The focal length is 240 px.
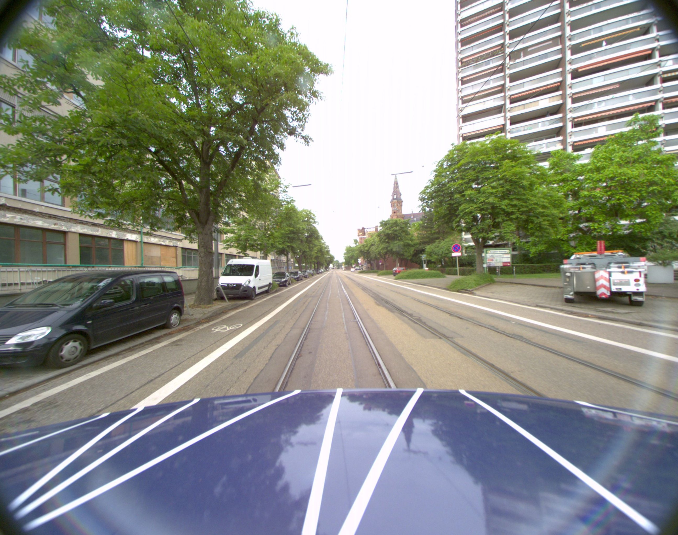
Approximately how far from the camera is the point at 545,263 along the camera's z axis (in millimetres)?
25354

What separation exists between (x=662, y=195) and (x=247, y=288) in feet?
101

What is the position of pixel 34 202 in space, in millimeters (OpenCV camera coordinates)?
(-19089, -4207, 14874)

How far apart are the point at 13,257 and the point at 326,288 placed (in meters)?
22.6

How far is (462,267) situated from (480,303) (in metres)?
26.2

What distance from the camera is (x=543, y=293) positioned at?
41.0ft

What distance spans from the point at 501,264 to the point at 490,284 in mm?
10868

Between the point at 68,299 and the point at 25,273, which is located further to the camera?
the point at 25,273

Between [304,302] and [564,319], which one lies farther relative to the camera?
[304,302]

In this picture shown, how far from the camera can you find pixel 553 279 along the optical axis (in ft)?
61.1

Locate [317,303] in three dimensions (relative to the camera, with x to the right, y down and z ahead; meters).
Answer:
(-1.08, 1.60, 11.26)

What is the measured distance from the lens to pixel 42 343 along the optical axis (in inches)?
159

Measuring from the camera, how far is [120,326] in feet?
17.7

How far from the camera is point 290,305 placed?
1144 cm

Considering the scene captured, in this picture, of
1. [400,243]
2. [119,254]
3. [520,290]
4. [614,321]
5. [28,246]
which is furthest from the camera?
[400,243]

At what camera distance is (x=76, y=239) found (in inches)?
683

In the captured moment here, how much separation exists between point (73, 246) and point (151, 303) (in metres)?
18.0

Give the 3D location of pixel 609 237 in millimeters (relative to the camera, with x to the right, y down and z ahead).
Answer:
(24856, -3061, 21994)

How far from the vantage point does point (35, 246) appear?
17.2m

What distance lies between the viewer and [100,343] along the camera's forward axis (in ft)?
16.1

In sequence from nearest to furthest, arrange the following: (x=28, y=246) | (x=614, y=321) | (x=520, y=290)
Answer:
(x=614, y=321)
(x=520, y=290)
(x=28, y=246)

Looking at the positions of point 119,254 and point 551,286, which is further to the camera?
point 119,254

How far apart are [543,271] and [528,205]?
14.0 m
